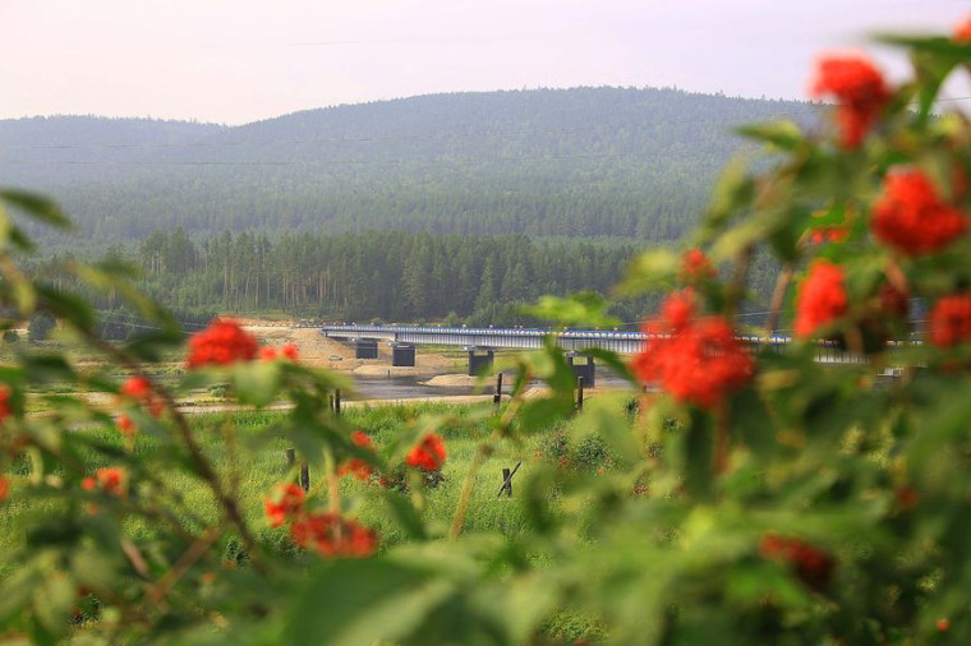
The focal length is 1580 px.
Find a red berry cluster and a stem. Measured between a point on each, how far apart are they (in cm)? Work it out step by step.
Red berry cluster: at (693, 354), depth ≈ 91.6 cm
Stem: at (194, 452), depth ≈ 92.2 cm
Difference across the image ≈ 29.5 cm
Depth difference = 92.2 - 91.6 = 0.6 cm
Distance = √(difference across the image² + depth difference²) = √(29.5² + 0.6²) = 29.5 cm
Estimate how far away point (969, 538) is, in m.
0.914
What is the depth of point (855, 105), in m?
0.916
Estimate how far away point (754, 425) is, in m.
0.916
